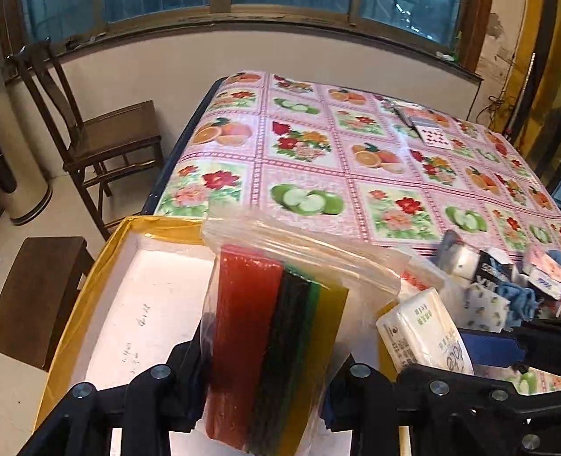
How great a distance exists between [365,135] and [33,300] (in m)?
0.817

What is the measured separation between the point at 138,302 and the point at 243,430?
158 mm

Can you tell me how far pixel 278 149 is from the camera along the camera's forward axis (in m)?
0.366

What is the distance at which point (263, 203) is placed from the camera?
29.3cm

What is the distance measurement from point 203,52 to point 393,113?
0.956 metres

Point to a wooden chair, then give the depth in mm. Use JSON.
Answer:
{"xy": [105, 136], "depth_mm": 903}

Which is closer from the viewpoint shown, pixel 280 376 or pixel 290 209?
pixel 280 376

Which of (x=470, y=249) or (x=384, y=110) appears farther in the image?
(x=384, y=110)

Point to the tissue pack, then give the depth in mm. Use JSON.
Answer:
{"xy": [422, 335], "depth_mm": 101}

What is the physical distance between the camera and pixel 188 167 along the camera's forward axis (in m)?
0.317

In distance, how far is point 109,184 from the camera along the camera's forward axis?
136.4 cm

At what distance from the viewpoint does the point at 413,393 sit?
6.4 centimetres

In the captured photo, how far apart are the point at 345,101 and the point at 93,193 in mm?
1344

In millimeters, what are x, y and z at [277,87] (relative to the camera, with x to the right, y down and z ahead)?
(-1, -293, 513)

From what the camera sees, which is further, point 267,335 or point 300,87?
point 300,87

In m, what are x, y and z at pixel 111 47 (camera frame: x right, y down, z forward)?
(-0.796, -0.922, 0.925)

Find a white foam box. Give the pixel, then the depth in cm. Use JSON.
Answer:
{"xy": [149, 296], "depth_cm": 20.2}

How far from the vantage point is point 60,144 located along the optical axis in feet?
2.326

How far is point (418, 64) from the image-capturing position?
106.4 centimetres

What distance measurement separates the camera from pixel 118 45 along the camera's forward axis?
93.0 centimetres
